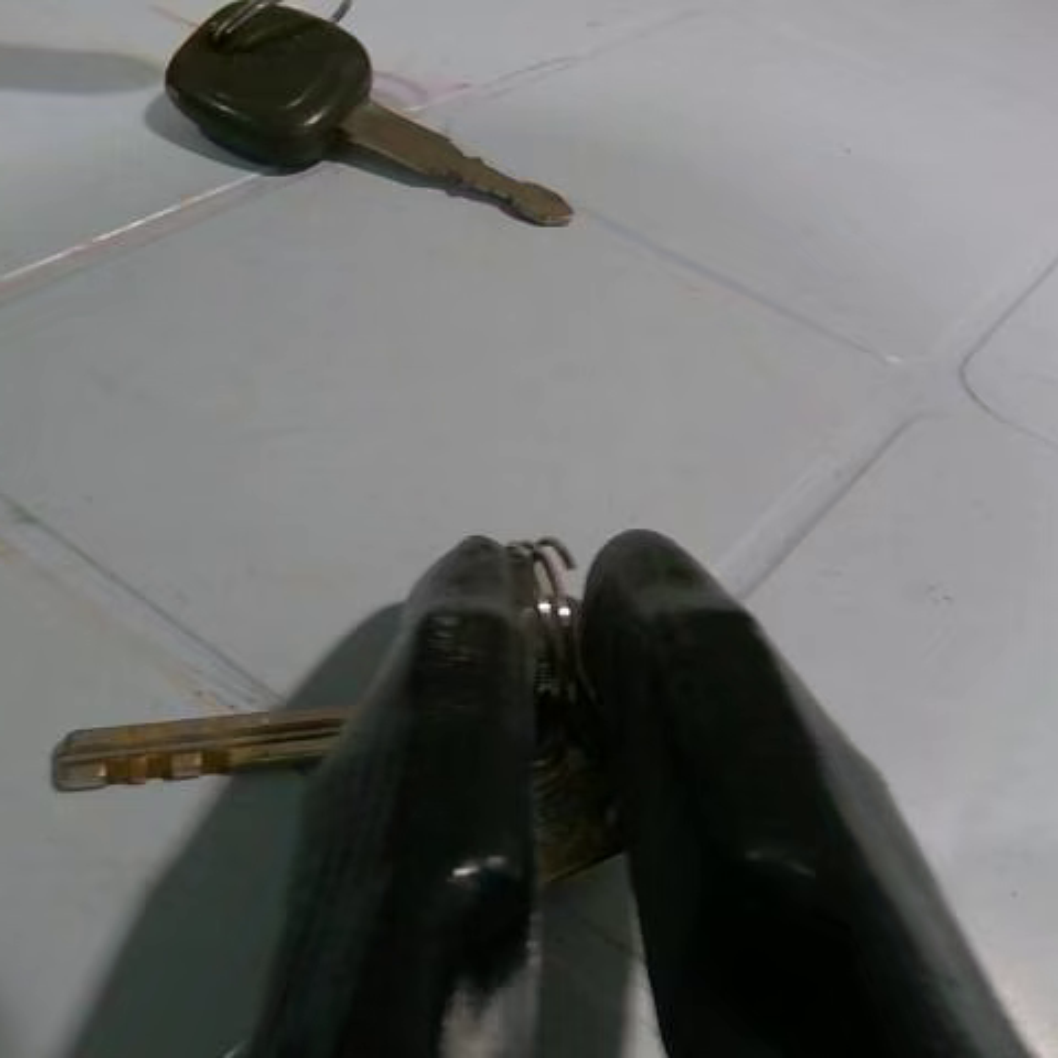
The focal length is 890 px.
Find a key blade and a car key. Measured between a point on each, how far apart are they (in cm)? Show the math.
Key blade: at (373, 126), depth ≈ 17.7 cm
Car key: at (281, 89), depth ≈ 16.9 cm
Difference across the image ≈ 1.7 cm
Depth difference = 17.7 - 16.9 = 0.8 cm
Straight-line distance = √(difference across the image² + depth difference²) = √(1.7² + 0.8²) = 1.9 cm
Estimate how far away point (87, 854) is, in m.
0.089
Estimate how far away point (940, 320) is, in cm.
16.0
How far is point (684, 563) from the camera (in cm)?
10.3
